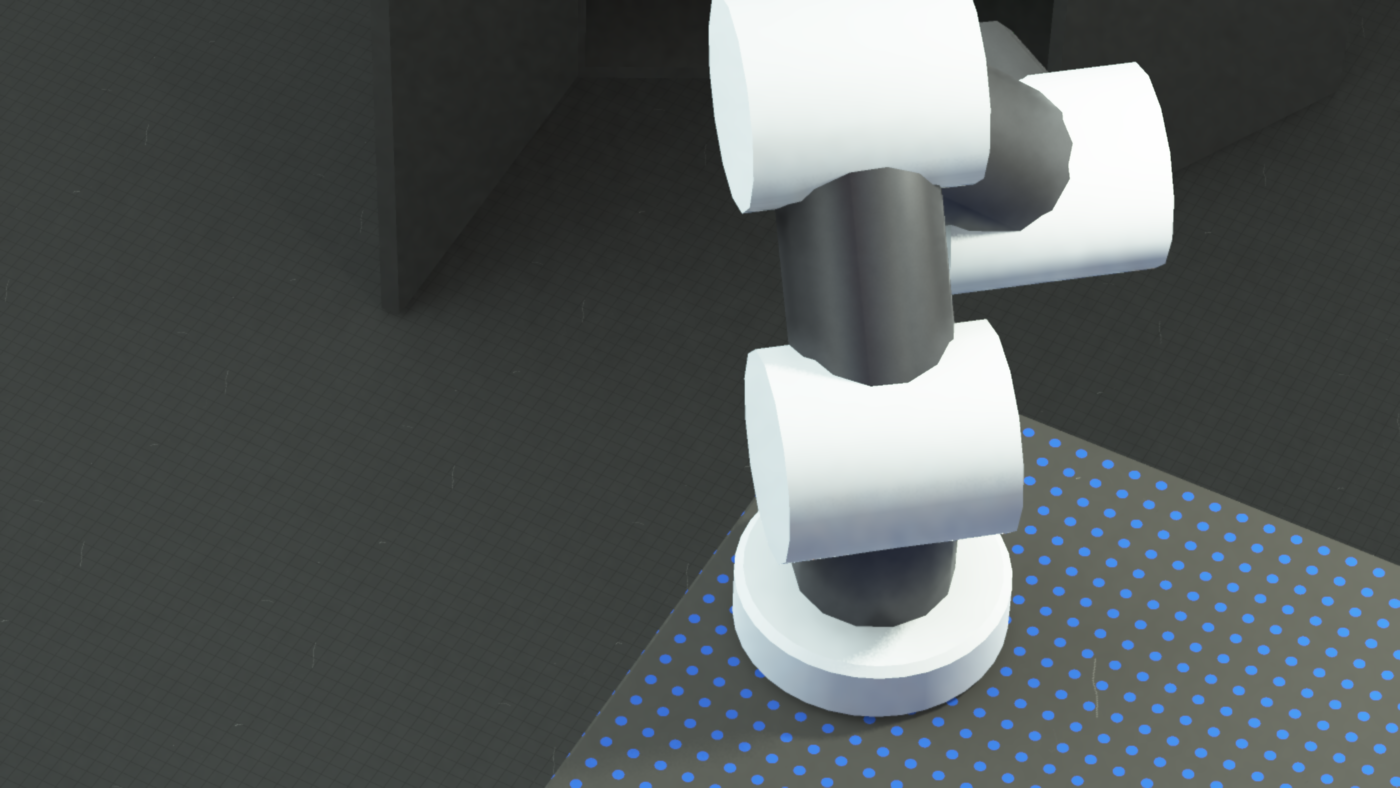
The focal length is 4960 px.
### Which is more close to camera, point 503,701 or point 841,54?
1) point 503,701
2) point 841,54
2)

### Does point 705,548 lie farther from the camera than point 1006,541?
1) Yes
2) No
1)

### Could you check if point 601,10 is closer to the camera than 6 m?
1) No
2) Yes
2)

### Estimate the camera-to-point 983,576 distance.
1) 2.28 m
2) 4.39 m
1)

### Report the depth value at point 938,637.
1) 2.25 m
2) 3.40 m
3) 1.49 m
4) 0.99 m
1)

